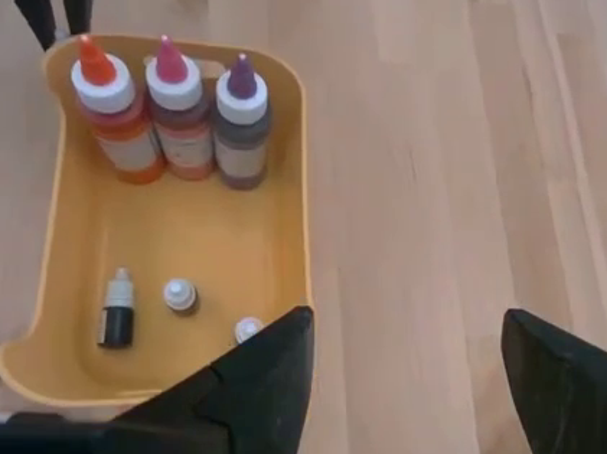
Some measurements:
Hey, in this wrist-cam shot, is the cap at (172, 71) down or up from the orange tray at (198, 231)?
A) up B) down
A) up
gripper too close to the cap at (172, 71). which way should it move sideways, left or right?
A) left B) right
B) right
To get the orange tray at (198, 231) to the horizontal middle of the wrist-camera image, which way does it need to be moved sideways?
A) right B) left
A) right
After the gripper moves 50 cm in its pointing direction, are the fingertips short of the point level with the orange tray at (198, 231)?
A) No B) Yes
A) No
